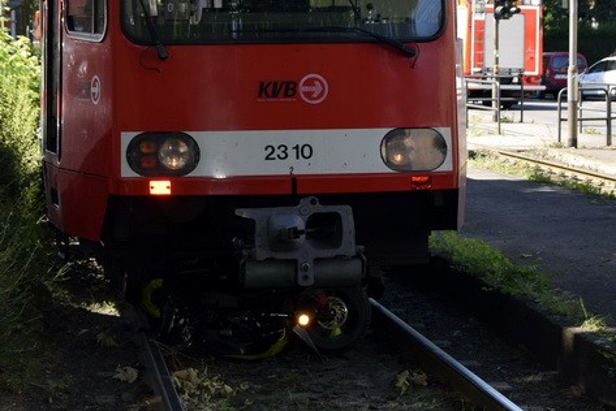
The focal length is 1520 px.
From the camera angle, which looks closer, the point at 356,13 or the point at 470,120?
the point at 356,13

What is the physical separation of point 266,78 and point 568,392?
2.38 m

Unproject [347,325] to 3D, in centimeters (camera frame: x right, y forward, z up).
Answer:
(23, 884, -70)

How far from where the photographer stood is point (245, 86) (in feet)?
26.2

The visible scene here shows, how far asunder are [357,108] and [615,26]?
58094mm

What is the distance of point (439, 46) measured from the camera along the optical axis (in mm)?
8148

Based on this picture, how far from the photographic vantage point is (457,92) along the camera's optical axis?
827 centimetres

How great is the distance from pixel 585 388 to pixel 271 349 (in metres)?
1.87

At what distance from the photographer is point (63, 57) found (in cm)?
889

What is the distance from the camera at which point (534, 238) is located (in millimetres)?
12915

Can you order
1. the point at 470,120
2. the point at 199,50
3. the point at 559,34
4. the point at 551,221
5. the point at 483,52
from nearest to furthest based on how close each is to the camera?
the point at 199,50 → the point at 551,221 → the point at 470,120 → the point at 483,52 → the point at 559,34

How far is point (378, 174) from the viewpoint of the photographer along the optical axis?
811 cm

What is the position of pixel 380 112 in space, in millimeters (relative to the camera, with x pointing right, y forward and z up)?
(390, 8089, 497)

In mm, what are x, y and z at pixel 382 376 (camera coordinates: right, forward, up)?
(423, 8654, -974)

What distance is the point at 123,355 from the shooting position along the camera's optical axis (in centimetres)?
928

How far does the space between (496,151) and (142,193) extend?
16.2m

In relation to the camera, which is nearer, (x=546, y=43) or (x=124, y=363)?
(x=124, y=363)

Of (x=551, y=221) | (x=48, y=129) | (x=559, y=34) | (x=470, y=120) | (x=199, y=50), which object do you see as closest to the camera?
(x=199, y=50)

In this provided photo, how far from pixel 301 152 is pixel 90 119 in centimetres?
119

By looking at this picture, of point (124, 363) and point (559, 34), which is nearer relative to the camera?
point (124, 363)

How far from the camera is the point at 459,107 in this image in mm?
8319

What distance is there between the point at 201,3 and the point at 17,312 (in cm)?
192

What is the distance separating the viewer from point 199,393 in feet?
26.9
